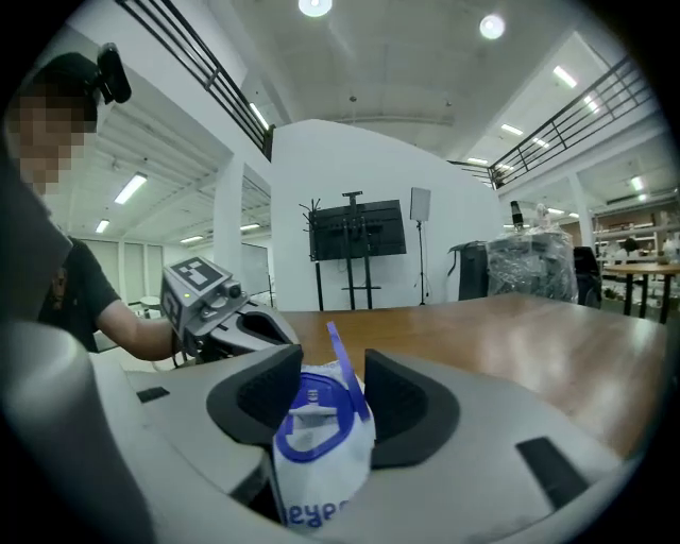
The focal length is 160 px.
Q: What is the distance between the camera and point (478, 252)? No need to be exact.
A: approximately 132 centimeters
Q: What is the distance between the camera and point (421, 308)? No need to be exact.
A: approximately 48 centimeters
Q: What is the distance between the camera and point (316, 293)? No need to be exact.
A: approximately 225 centimeters
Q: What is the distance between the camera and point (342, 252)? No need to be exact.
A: approximately 191 centimeters
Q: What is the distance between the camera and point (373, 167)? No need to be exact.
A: approximately 207 centimeters
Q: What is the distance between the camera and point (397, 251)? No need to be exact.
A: approximately 181 centimeters
